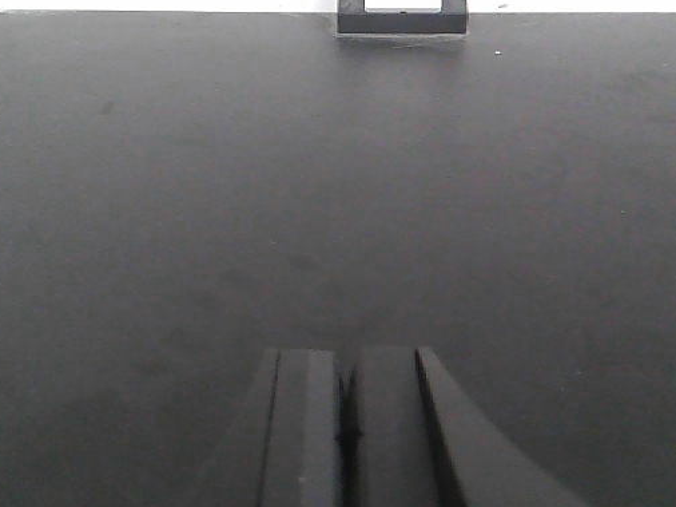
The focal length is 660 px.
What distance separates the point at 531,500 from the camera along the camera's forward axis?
0.244 ft

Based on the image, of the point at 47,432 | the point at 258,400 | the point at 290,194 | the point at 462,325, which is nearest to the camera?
the point at 258,400

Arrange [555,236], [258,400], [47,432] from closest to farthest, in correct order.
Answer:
[258,400]
[47,432]
[555,236]

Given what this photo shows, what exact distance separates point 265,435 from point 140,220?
1.187 ft

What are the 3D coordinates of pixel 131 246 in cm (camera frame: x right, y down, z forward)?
(-12.6, -0.4, 40.7)

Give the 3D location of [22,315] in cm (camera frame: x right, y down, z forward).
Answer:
(-16.7, 3.2, 35.6)

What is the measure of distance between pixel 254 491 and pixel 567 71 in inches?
25.39

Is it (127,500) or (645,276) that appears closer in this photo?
(127,500)

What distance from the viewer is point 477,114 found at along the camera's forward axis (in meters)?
0.56

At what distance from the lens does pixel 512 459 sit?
84 millimetres

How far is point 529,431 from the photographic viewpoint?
29.2 cm

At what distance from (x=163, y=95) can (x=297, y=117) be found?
13.2cm

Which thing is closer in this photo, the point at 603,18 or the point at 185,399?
the point at 185,399

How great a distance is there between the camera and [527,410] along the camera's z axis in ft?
0.99

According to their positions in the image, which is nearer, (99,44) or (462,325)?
(462,325)

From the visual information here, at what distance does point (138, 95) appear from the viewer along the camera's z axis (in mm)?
600

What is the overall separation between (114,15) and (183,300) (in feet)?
1.89

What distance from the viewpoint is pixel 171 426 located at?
296 millimetres

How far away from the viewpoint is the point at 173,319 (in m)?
0.35

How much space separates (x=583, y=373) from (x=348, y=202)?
19.2 cm

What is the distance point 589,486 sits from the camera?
27.0cm

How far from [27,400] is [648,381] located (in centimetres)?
28.8

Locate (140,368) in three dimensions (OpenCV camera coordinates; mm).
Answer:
(-95, 55, 324)
